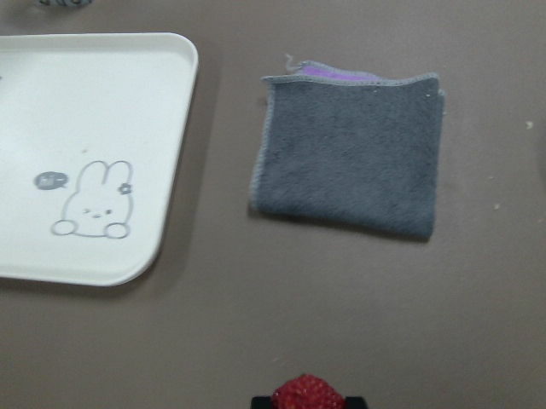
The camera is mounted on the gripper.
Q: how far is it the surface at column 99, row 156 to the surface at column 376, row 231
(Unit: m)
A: ~0.217 m
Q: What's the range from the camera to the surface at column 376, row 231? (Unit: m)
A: ~0.262 m
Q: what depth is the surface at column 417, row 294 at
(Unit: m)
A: ~0.242 m
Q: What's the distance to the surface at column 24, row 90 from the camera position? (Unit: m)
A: ~0.347 m
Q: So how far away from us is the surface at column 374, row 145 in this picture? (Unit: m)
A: ~0.279 m
